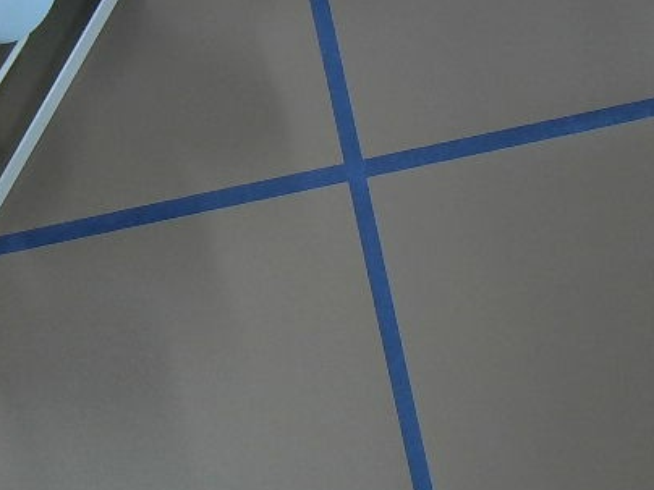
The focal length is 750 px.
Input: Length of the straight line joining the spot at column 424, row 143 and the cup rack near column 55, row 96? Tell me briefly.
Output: Close to 0.197 m.
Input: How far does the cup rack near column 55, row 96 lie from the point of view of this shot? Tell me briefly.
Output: Depth: 0.404 m.
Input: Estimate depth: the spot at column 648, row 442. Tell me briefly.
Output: Roughly 0.396 m from the viewpoint.
